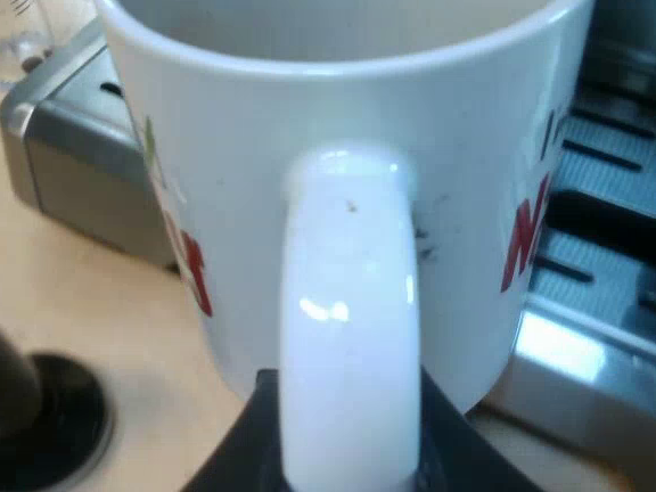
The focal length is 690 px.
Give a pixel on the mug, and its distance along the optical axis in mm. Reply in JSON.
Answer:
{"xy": [337, 109], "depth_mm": 97}

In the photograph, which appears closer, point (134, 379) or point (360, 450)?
point (360, 450)

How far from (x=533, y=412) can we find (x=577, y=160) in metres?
0.079

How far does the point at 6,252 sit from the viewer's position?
0.276 meters

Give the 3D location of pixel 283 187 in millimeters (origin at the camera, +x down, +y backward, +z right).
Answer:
(-9, -106, -7)

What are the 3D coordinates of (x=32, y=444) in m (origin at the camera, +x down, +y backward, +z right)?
(0.061, -0.215, -0.090)

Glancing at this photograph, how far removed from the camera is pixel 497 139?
11.0 cm

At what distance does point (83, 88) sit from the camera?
0.804 feet

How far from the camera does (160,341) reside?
0.819 ft

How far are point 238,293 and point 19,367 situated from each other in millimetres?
102

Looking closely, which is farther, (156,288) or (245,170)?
(156,288)

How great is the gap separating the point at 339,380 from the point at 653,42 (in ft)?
0.688

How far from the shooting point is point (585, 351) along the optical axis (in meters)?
0.183

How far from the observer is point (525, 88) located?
10.8cm

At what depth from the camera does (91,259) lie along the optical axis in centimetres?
27.2

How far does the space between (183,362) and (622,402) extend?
0.466 ft

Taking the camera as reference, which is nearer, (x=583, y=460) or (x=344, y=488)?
(x=344, y=488)

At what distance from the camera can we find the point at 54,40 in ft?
1.121
